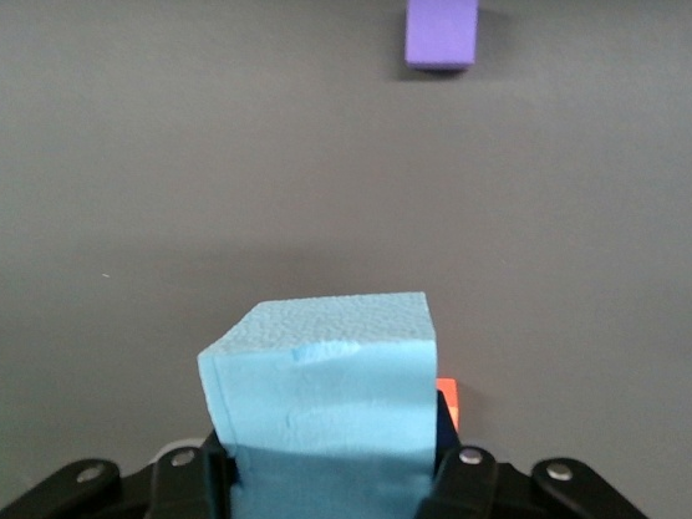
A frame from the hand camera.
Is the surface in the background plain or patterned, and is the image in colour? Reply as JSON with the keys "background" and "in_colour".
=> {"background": "plain", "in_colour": true}
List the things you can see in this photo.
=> Light blue block, purple block, orange object, black gripper, grey surface
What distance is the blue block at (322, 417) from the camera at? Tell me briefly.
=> The blue block at (322, 417) sits about 0.125 metres away.
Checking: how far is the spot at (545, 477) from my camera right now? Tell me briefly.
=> That's 0.106 metres.
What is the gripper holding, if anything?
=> The gripper is holding a light blue block.
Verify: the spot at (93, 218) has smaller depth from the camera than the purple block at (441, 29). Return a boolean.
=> False
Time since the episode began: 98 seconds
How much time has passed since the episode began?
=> 98 seconds have passed since the episode began.
